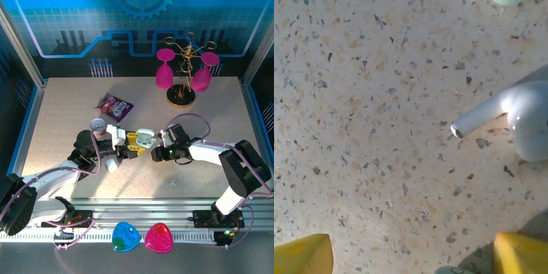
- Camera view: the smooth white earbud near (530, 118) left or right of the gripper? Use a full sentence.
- To reach the smooth white earbud near (530, 118), the hand has to go right.
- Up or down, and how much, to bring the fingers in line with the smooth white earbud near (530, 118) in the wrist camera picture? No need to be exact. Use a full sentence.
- In the tool frame, the up-or-down offset from the tool line to the smooth white earbud near (530, 118) is 0.04 m up.
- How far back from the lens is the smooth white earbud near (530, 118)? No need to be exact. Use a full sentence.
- The distance from the camera to the smooth white earbud near (530, 118) is 0.08 m.
